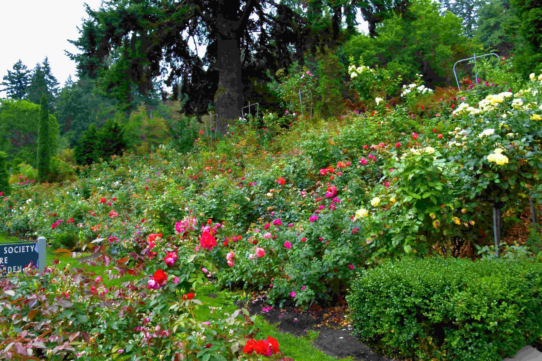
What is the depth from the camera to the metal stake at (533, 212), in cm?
372.9
